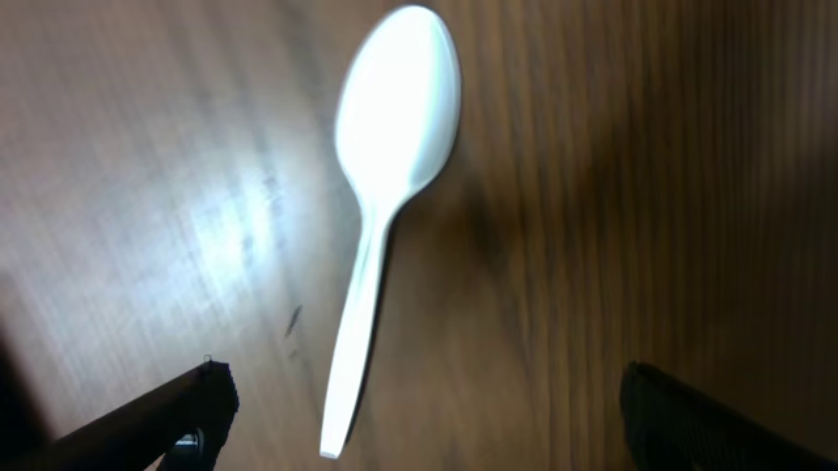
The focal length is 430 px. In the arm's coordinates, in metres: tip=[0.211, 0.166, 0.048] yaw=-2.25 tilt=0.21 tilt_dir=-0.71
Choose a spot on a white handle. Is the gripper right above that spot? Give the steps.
White handle: pixel (362, 295)
Going straight down, the gripper lands at: (418, 287)
Gap right in the image ≈ -0.021 m
Gap up in the image ≈ -0.003 m
Image right, in the arm's axes = (cos(yaw), sin(yaw)) = (cos(-2.25), sin(-2.25)) = (-0.628, -0.778)
Image up, in the arm's axes = (-sin(yaw), cos(yaw)) = (0.778, -0.628)
Move = gap right * image right + gap up * image up = -0.021 * (-0.628, -0.778) + (-0.003) * (0.778, -0.628) = (0.011, 0.018) m
Goal = tip + move = (0.211, 0.166) + (0.011, 0.018) = (0.222, 0.184) m
Length of the move = sqrt(0.011^2 + 0.018^2) = 0.021 m
Lined up (within 0.02 m)? 0.021 >= 0.02, so no
